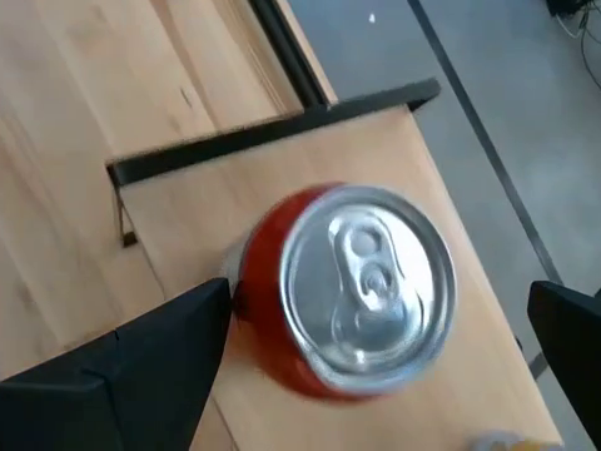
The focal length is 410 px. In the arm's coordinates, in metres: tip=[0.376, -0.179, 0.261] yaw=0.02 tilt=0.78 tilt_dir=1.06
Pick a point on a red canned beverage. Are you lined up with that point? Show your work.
Red canned beverage: pixel (346, 295)
Spot straight below the gripper: (391, 294)
Gap right in the image: about -0.015 m
Gap up in the image: about -0.001 m
Image right, in the arm's axes = (cos(yaw), sin(yaw)) = (cos(0.02), sin(0.02)) = (1.000, 0.020)
Image up, in the arm's axes = (-sin(yaw), cos(yaw)) = (-0.020, 1.000)
Move = gap right * image right + gap up * image up = -0.015 * (1.000, 0.020) + (-0.001) * (-0.020, 1.000) = (-0.015, -0.001) m
Goal = tip + move = (0.376, -0.179) + (-0.015, -0.001) = (0.361, -0.180) m
Length of the move = sqrt((-0.015)^2 + (-0.001)^2) = 0.015 m
Lined up (within 0.02 m)? 0.015 < 0.02, so yes
